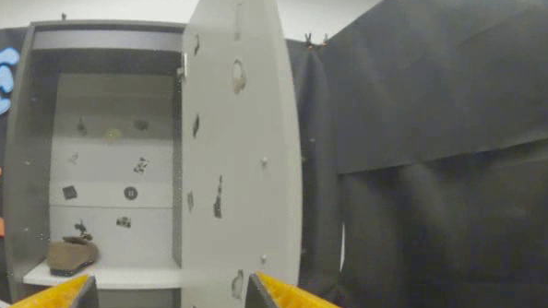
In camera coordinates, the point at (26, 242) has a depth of 44.4cm.
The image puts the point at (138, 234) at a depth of 72.4cm.
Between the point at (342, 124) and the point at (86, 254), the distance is 113.4cm.
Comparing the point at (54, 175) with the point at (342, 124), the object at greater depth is the point at (342, 124).
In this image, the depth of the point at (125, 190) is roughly 73.3cm.
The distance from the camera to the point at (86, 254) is 53.7cm.
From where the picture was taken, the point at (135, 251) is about 70.8cm away.
